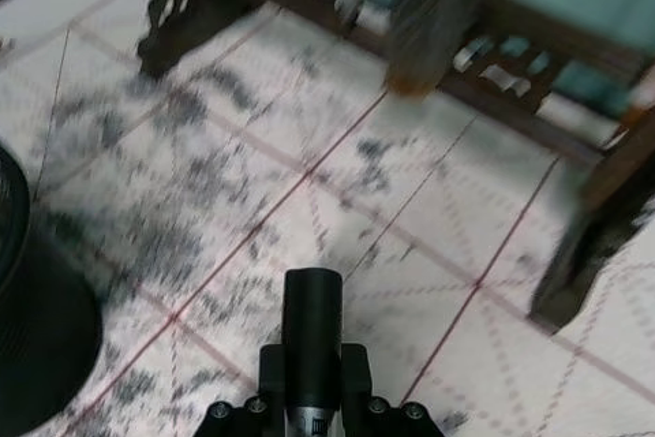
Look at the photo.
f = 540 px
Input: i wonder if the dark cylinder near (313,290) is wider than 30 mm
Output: No
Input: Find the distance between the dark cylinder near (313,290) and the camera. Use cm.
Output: ~16.7 cm
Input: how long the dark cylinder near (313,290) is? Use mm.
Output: ~41 mm
